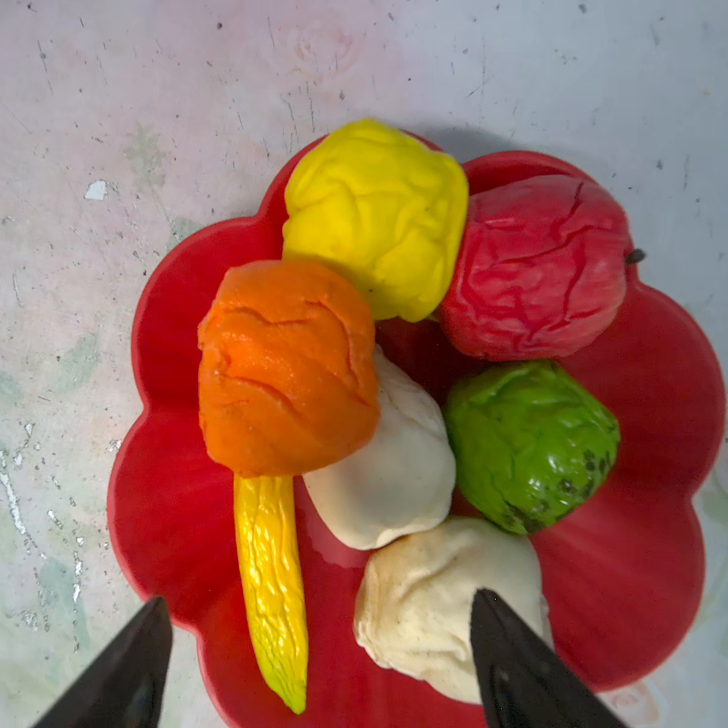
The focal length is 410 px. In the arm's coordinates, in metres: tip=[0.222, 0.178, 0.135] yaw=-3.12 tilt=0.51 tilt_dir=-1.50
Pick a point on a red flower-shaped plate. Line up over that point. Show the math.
Red flower-shaped plate: pixel (638, 568)
Where the gripper would land: (317, 520)
Offset right in the picture ≈ 0.142 m
Offset up in the picture ≈ -0.023 m
Picture right, in the arm's axes = (cos(yaw), sin(yaw)) = (cos(-3.12), sin(-3.12)) = (-1.000, -0.022)
Picture up, in the arm's axes = (-sin(yaw), cos(yaw)) = (0.022, -1.000)
Move = offset right · picture right + offset up · picture up = 0.142 · (-1.000, -0.022) + (-0.023) · (0.022, -1.000) = (-0.143, 0.020) m
New position = tip + move = (0.222, 0.178) + (-0.143, 0.020) = (0.079, 0.198) m
Length of the move = √((-0.143)² + 0.020²) = 0.144 m
Already lined up (within 0.02 m)? 0.144 ≥ 0.02, so no
